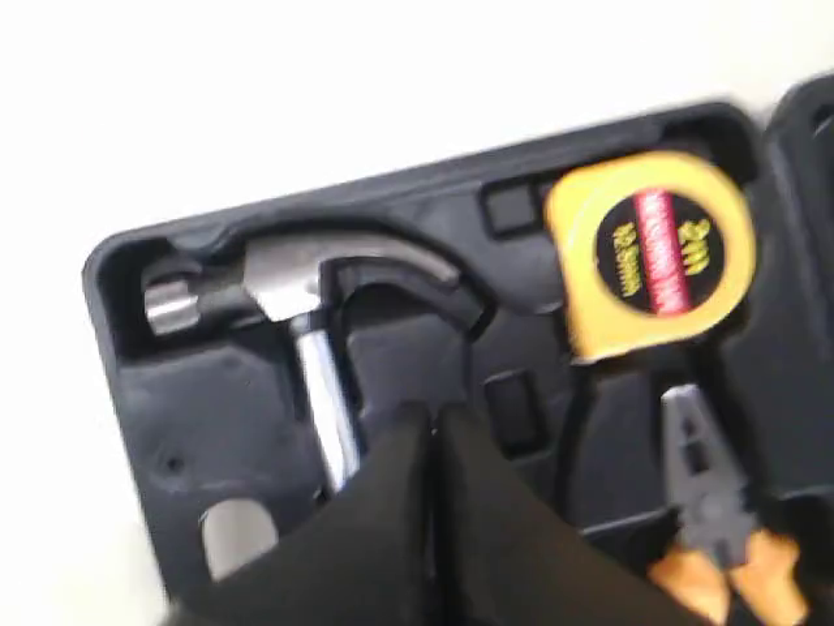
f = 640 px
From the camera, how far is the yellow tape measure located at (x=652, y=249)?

Around 7.4 inches.

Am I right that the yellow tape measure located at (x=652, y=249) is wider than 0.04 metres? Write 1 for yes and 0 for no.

1

